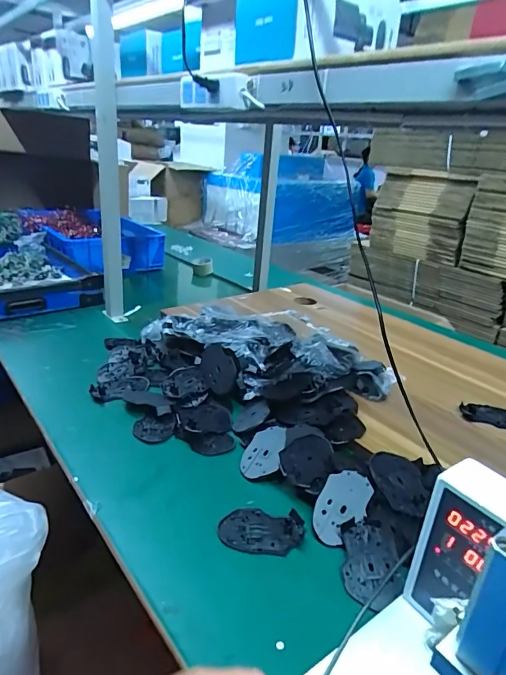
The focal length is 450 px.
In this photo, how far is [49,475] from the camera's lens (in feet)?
3.98

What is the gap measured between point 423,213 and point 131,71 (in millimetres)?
1372

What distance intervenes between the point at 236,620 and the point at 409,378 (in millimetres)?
658

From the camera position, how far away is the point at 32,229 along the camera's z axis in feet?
5.87

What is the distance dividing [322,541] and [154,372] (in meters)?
0.56

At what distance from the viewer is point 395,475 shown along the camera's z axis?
716mm

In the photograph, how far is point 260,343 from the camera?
3.268 feet

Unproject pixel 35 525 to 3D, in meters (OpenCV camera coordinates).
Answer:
(-0.395, 0.343, 0.823)

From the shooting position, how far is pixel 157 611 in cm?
51.2

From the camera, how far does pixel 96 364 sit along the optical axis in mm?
1031

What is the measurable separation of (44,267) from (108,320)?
50.8 centimetres

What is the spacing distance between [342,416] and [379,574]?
1.104 ft

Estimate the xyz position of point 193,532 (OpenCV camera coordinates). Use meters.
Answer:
(-0.081, 0.268, 0.620)

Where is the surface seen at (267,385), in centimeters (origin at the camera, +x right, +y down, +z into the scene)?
(3.0, 9.7, 91.1)

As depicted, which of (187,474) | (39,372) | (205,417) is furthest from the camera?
(39,372)

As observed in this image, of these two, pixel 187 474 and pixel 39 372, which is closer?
pixel 187 474

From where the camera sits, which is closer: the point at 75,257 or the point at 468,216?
the point at 75,257

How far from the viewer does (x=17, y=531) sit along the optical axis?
78.8 cm

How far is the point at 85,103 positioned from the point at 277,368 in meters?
0.91

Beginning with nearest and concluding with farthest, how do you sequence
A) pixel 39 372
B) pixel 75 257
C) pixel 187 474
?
pixel 187 474 < pixel 39 372 < pixel 75 257

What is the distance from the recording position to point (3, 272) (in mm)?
1550

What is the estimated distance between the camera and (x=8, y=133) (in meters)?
2.02

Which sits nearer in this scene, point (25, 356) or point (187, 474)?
point (187, 474)
